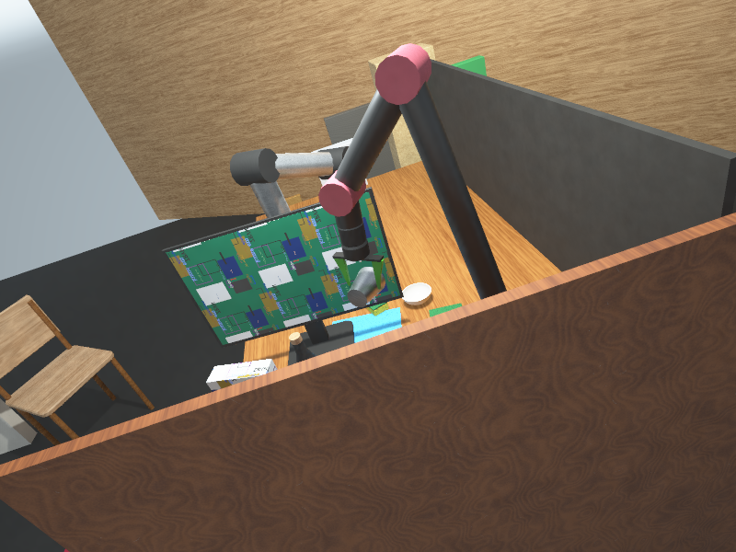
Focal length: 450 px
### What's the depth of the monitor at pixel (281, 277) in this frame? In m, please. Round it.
1.3

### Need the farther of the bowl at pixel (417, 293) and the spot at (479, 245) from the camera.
bowl at pixel (417, 293)

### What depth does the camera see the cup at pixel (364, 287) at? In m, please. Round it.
1.0

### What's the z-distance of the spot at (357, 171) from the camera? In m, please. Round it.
0.8

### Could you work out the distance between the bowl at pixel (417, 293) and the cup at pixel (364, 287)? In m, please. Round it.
0.6

